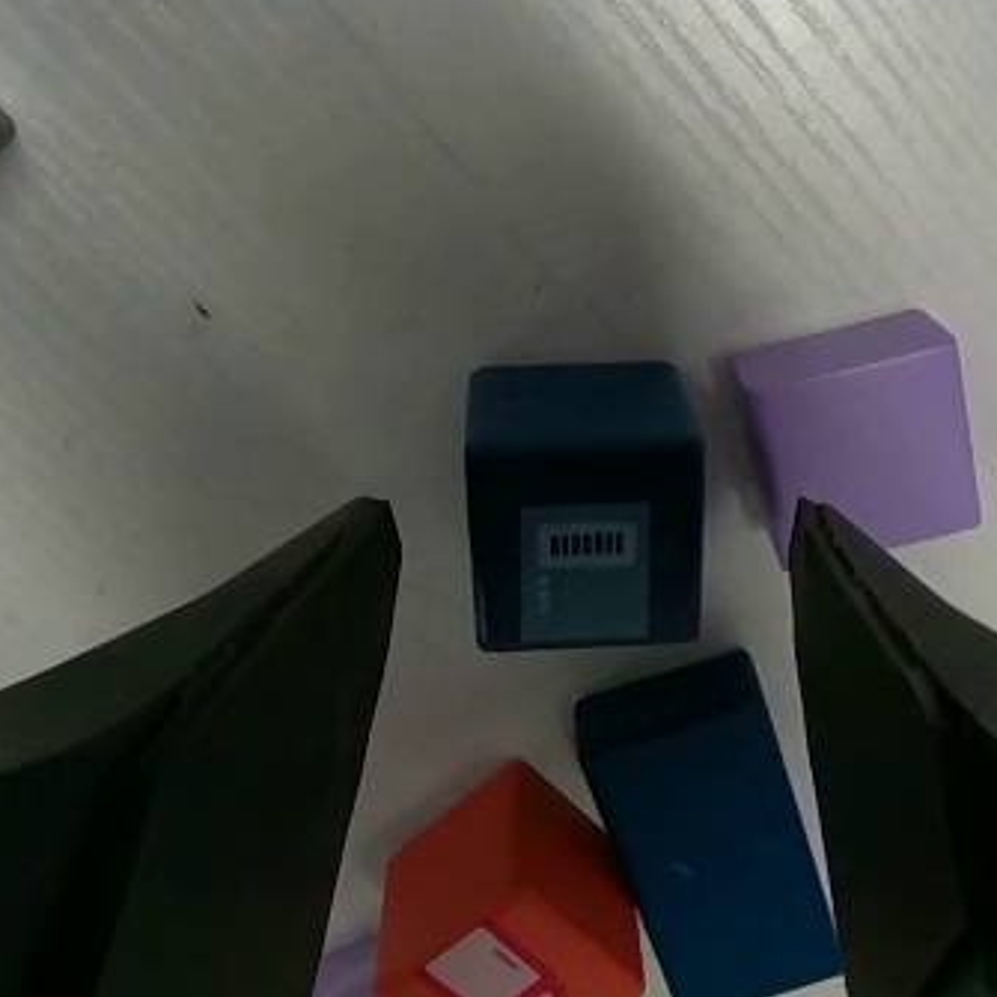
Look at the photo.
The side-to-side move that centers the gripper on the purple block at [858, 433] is 1.4 in right.
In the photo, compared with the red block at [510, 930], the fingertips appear higher.
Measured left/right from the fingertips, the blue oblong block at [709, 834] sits 0.7 in right.
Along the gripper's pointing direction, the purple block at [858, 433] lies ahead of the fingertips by 0.7 in.
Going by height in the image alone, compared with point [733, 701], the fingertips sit higher.
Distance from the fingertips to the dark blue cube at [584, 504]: 0.3 in.
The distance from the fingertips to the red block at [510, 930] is 2.5 in.
